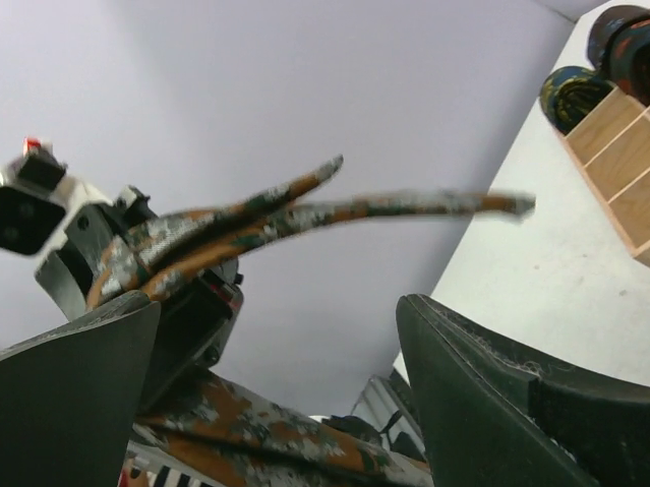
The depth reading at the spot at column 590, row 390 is 66 mm.
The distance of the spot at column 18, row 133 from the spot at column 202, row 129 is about 316 mm.
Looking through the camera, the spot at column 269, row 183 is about 792 mm away.
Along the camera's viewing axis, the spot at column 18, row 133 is 710 mm out.
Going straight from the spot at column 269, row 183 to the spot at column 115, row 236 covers 573 mm.
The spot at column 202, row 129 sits 764 mm from the camera.
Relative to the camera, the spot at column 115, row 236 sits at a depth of 229 mm.
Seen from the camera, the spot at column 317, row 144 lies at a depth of 800 mm.
